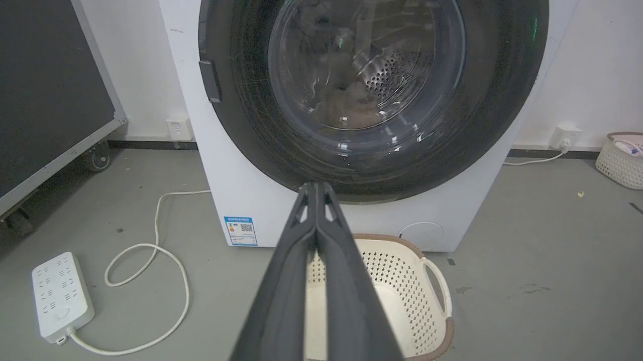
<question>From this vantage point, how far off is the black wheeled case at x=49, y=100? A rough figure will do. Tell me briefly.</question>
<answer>About 733 mm.</answer>
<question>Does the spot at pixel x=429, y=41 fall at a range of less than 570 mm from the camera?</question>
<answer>yes</answer>
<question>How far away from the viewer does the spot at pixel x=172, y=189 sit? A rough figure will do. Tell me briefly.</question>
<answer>Around 919 mm.</answer>
